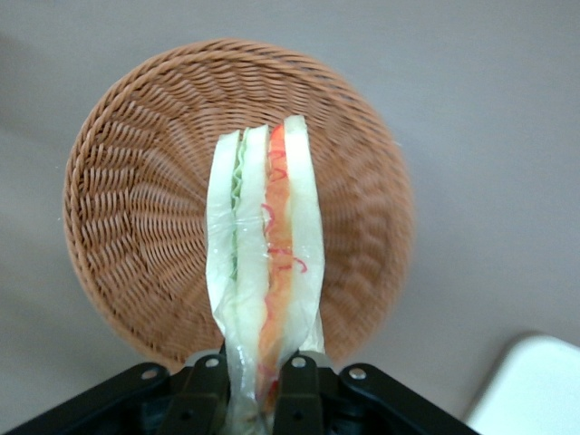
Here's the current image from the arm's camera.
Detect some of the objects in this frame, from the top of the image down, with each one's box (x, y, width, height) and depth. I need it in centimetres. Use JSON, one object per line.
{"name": "brown wicker basket", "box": [63, 39, 350, 331], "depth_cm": 32.9}
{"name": "white plastic object", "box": [466, 334, 114, 101], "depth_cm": 35.2}

